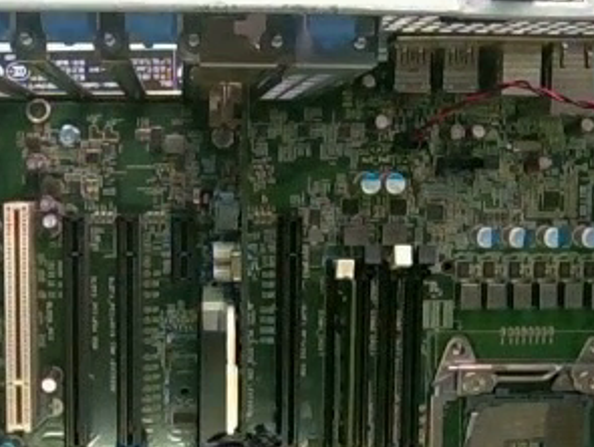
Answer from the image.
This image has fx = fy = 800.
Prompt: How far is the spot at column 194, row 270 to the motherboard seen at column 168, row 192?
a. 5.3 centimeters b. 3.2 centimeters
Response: b.

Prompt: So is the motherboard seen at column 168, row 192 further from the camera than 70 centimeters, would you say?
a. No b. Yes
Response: a.

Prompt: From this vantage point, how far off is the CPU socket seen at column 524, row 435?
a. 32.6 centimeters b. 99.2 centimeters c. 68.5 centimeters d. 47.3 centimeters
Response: a.

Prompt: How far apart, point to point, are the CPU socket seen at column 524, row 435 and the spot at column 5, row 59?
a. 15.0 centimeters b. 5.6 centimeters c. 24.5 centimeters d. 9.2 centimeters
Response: c.

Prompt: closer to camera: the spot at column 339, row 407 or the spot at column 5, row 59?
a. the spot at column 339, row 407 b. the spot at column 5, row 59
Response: b.

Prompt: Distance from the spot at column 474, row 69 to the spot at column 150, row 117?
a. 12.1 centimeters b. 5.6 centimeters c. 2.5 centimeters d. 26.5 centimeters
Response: a.

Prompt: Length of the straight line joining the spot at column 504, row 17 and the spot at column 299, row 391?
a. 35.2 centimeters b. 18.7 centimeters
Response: b.

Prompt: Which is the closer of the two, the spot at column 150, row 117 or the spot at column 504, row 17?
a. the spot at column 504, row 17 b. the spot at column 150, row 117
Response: a.

